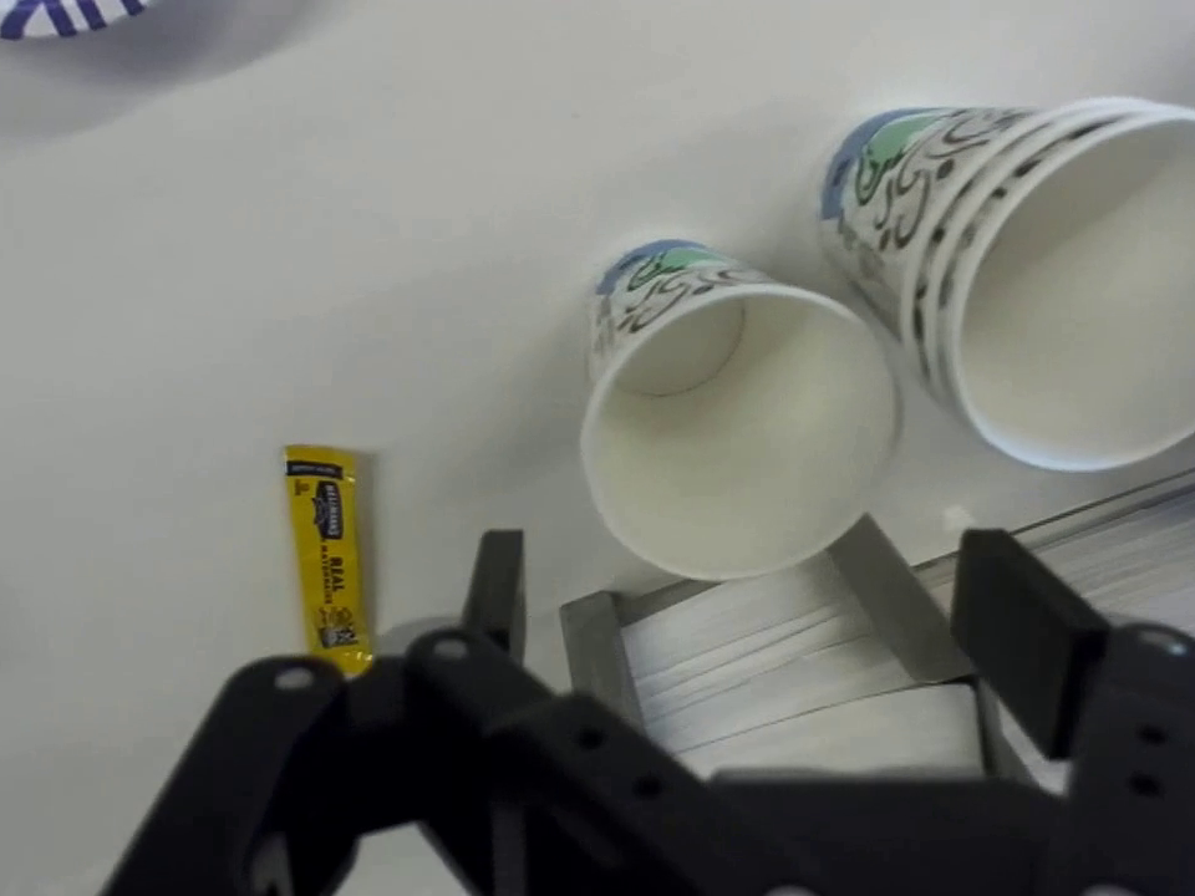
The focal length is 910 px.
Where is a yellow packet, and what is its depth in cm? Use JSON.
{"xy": [328, 549], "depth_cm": 36.2}
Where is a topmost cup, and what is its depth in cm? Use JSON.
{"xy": [1138, 293], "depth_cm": 24.7}
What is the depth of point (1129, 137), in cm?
21.5
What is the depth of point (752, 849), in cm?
7.5
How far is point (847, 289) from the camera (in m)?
0.34
